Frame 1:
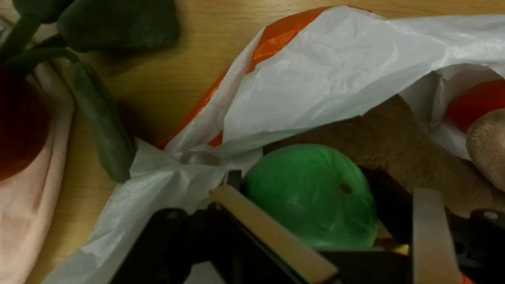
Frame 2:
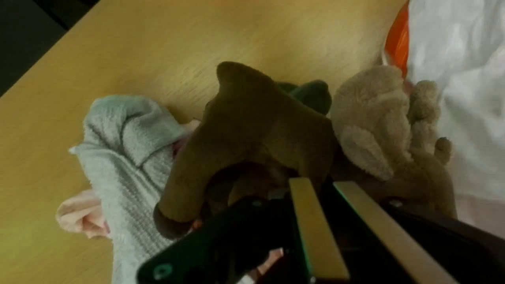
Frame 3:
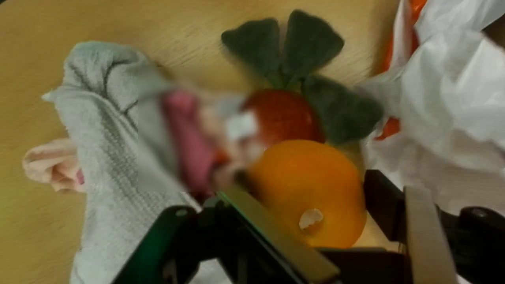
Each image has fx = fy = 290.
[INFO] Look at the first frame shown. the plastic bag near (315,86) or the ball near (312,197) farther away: The plastic bag
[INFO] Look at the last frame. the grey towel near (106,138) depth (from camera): 24.9 cm
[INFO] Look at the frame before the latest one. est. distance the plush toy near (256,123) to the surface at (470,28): 19.4 cm
